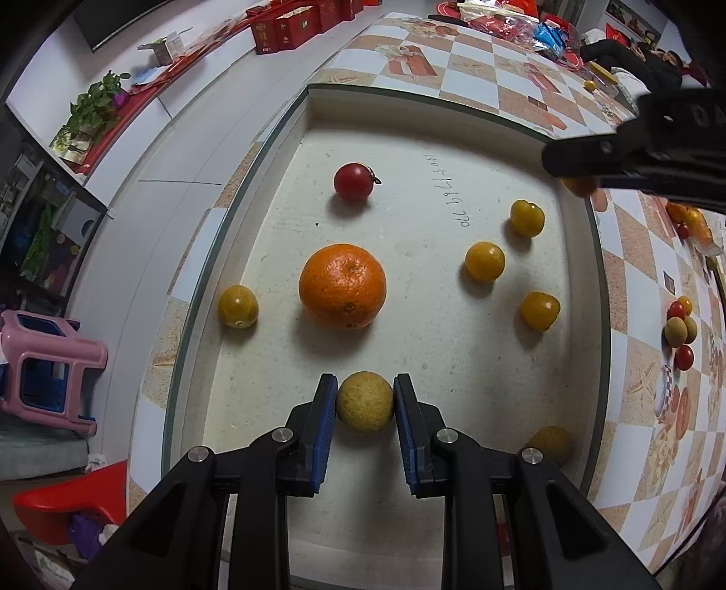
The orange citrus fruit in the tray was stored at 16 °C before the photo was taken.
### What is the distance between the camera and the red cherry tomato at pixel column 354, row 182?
Around 14.2 cm.

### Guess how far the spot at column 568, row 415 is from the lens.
12.4 cm or so.

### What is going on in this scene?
A black two-fingered gripper is closing around a small round tan fruit in a shallow white tray. Other small fruits in red, yellow and orange are spread around the tray, which rests on a checkered tabletop. Part of the room is visible beyond the table, including a pink stool and a plant.

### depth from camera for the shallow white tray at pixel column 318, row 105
About 16.7 cm from the camera.

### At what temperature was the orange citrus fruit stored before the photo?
It was stored at 16 °C.

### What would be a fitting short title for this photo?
Gripper Sorting Fruit in a Tray

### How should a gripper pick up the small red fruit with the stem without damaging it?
Close the fingers gently around its sides, using just enough force to lift it without bursting the skin.

